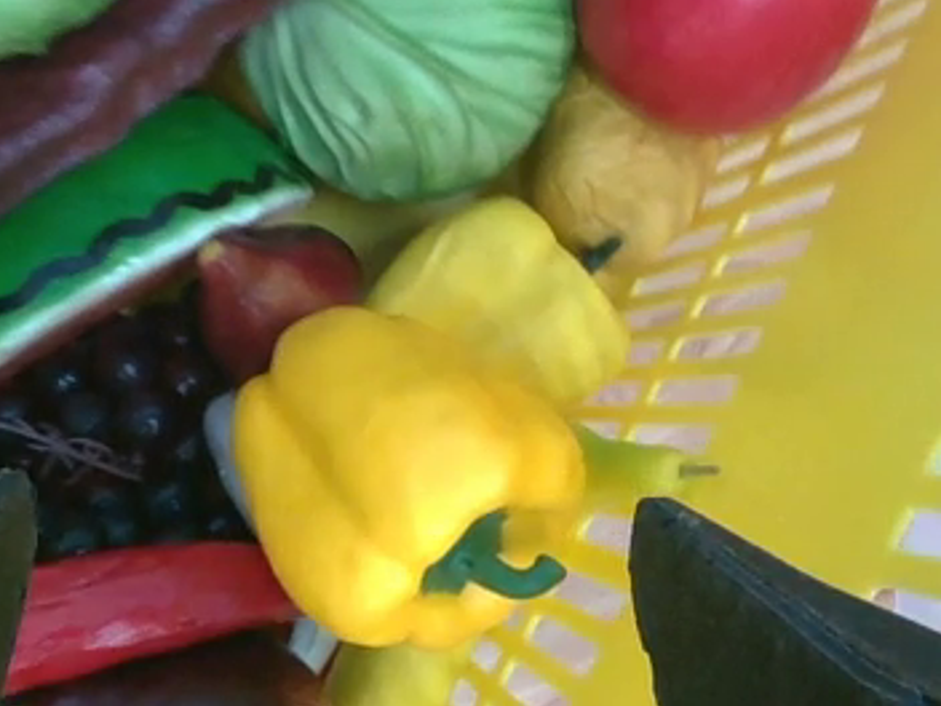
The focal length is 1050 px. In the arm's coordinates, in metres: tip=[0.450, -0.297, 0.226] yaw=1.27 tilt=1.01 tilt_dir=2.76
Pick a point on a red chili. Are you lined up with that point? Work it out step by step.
Red chili: pixel (135, 603)
Going straight down, the gripper lands at: (277, 504)
Error right in the image: about -0.033 m
Error up in the image: about -0.025 m
Image right, in the arm's axes = (cos(yaw), sin(yaw)) = (cos(1.27), sin(1.27)) = (0.296, 0.955)
Image up, in the arm's axes = (-sin(yaw), cos(yaw)) = (-0.955, 0.296)
Move = error right * image right + error up * image up = -0.033 * (0.296, 0.955) + (-0.025) * (-0.955, 0.296) = (0.014, -0.039) m
New position = tip + move = (0.450, -0.297) + (0.014, -0.039) = (0.464, -0.336) m
Distance to move = sqrt(0.014^2 + (-0.039)^2) = 0.041 m
Lined up (within 0.02 m)? 0.041 >= 0.02, so no
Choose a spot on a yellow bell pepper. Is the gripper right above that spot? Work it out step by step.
Yellow bell pepper: pixel (407, 477)
Going straight down, the gripper lands at: (277, 504)
Error right in the image: about 0.027 m
Error up in the image: about 0.006 m
Image right, in the arm's axes = (cos(yaw), sin(yaw)) = (cos(1.27), sin(1.27)) = (0.296, 0.955)
Image up, in the arm's axes = (-sin(yaw), cos(yaw)) = (-0.955, 0.296)
Move = error right * image right + error up * image up = 0.027 * (0.296, 0.955) + 0.006 * (-0.955, 0.296) = (0.002, 0.028) m
New position = tip + move = (0.450, -0.297) + (0.002, 0.028) = (0.452, -0.269) m
Distance to move = sqrt(0.002^2 + 0.028^2) = 0.028 m
Lined up (within 0.02 m)? 0.028 >= 0.02, so no
